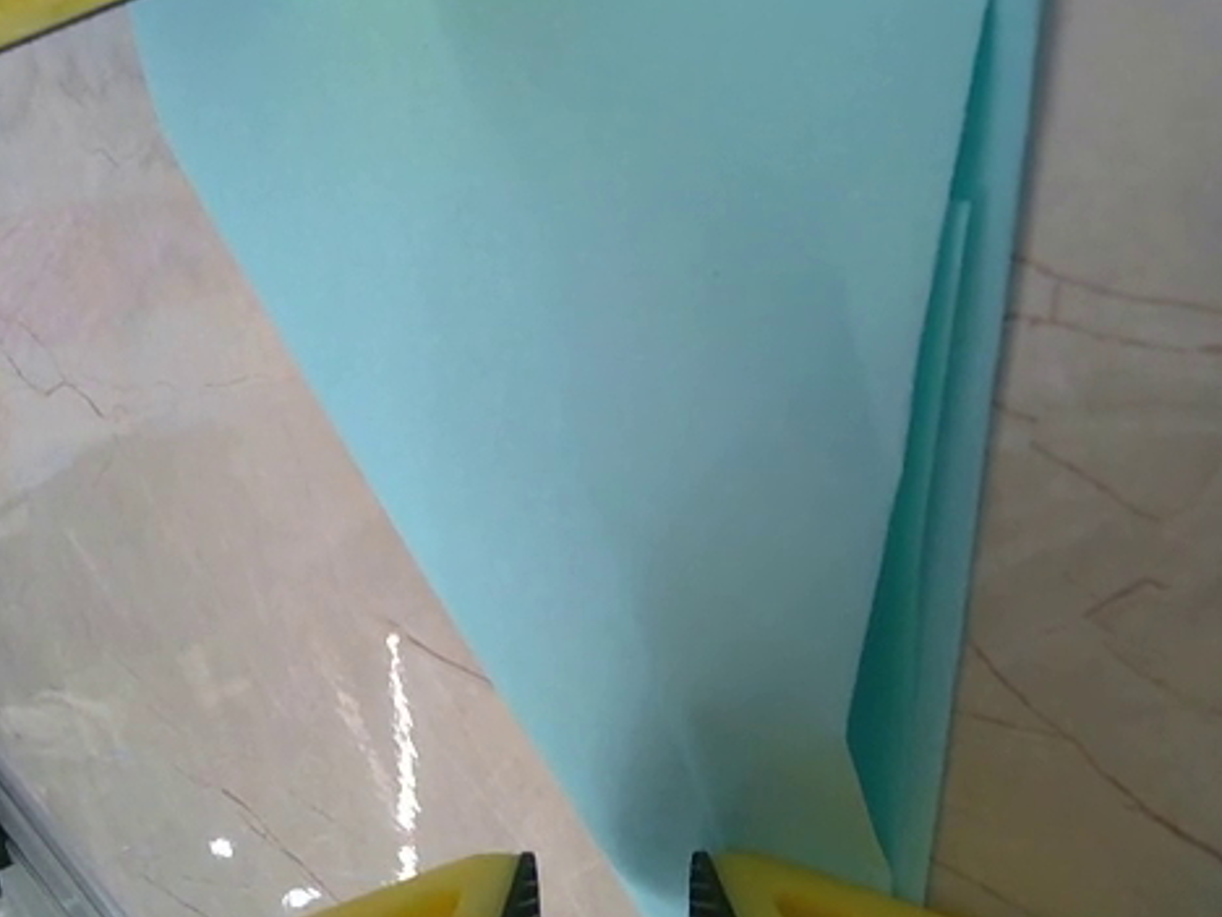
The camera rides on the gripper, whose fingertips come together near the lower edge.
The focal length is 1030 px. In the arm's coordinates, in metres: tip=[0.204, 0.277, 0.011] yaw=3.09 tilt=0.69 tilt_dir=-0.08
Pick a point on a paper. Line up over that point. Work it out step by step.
Paper: pixel (643, 280)
Where the gripper would land: (659, 868)
Gap right in the picture ≈ -0.001 m
Gap up in the picture ≈ 0.055 m
Picture right, in the arm's axes = (cos(yaw), sin(yaw)) = (cos(3.09), sin(3.09)) = (-0.999, 0.052)
Picture up, in the arm's axes = (-sin(yaw), cos(yaw)) = (-0.052, -0.999)
Move = gap right × picture right + gap up × picture up = -0.001 × (-0.999, 0.052) + 0.055 × (-0.052, -0.999) = (-0.002, -0.055) m
New position = tip + move = (0.204, 0.277) + (-0.002, -0.055) = (0.202, 0.222) m
Distance to move = √((-0.002)² + (-0.055)²) = 0.055 m
Already lined up (within 0.02 m)? 0.055 ≥ 0.02, so no
